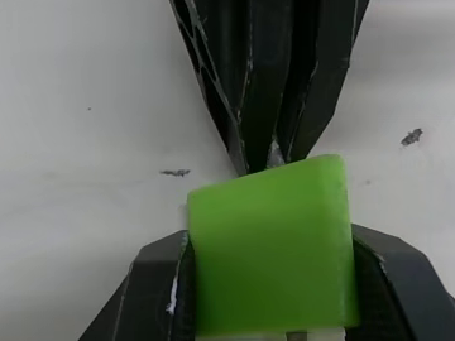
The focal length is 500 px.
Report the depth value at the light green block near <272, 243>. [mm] 83 mm
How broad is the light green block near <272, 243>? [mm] 27 mm
